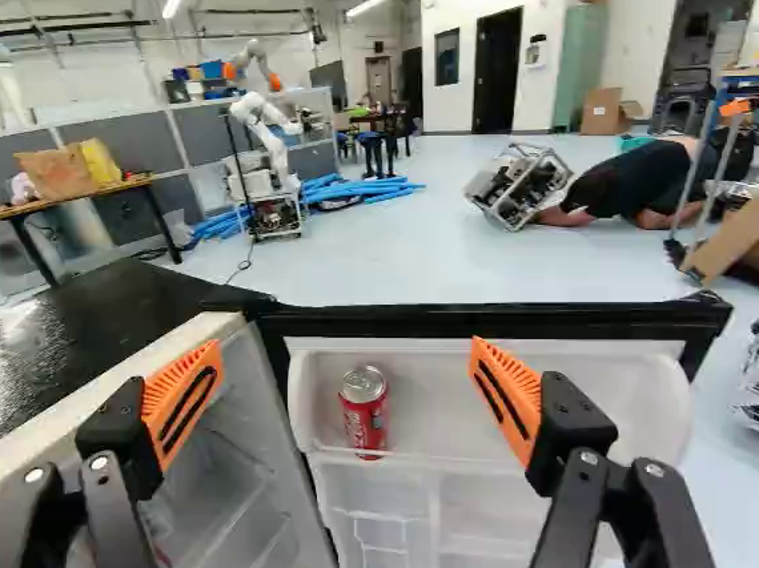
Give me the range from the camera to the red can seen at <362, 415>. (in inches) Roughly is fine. The depth is 14 in.
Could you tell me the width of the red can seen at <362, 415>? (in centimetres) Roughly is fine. Around 4 cm across.
